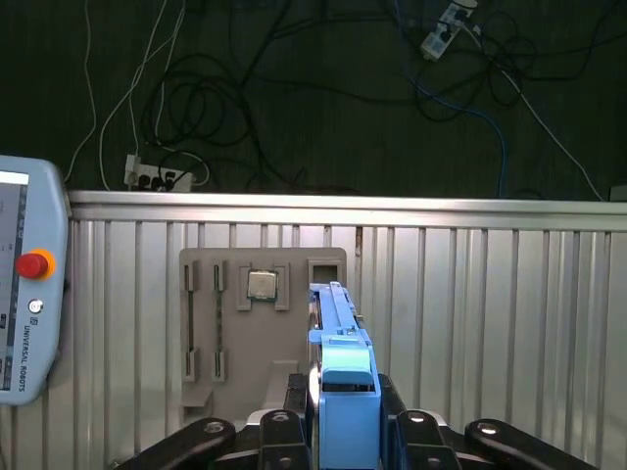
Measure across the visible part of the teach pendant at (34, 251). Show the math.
Real span ≈ 28.8 cm
Opposite edges: (34, 159), (34, 399)
Span in pixels = 399 - 159 = 240 px
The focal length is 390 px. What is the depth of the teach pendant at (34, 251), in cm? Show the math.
Distance from the camera = focal length · real span / span in pixels = 390 · 28.8 / 240 = 46.8 cm
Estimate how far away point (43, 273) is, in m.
0.450
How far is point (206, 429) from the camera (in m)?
0.102
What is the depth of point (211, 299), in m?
0.484
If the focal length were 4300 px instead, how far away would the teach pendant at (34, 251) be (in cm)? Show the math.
Distance from the camera = focal length · real span / span in pixels = 4300 · 28.8 / 240 = 516.0 cm
